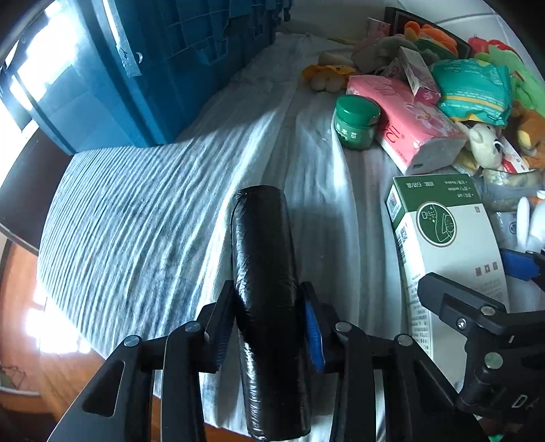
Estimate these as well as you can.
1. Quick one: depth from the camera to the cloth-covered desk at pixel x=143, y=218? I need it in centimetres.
16.3cm
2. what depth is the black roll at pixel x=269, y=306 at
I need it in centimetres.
9.8cm
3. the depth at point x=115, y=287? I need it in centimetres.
13.6cm
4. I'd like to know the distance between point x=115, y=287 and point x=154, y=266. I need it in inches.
1.8in
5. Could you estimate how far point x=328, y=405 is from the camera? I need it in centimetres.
9.3cm
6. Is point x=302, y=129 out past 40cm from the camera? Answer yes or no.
no
